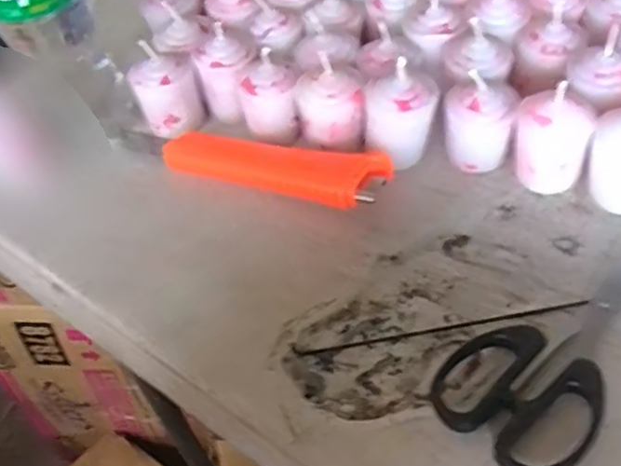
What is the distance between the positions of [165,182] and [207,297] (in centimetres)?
9.4

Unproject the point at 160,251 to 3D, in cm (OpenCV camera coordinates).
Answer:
(-8.3, 1.1, 37.6)

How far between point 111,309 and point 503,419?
209 millimetres

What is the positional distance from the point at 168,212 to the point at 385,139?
13.0cm

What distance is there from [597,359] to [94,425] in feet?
2.694

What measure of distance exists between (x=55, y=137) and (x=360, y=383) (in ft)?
0.888

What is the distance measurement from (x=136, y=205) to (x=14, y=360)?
1.867ft

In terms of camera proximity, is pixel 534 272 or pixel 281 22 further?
pixel 281 22

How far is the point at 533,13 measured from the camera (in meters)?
0.409

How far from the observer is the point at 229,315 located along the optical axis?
0.338m

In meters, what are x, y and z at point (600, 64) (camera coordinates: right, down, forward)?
(0.155, -0.089, 0.366)

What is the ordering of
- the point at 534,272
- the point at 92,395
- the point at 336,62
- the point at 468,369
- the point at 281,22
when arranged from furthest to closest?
the point at 92,395, the point at 281,22, the point at 336,62, the point at 534,272, the point at 468,369

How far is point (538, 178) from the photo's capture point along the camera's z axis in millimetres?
367

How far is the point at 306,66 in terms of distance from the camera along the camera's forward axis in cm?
39.2

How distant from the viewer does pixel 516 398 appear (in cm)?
28.2

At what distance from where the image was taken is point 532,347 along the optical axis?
29.8cm

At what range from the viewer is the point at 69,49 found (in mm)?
447

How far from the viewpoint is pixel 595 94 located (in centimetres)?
36.4

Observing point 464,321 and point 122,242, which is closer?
point 464,321

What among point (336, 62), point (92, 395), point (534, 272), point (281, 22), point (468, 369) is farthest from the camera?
point (92, 395)

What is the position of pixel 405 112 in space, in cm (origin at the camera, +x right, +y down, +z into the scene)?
(5.1, -6.4, 36.7)

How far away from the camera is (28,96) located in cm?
48.0

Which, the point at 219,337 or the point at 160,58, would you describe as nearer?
the point at 219,337
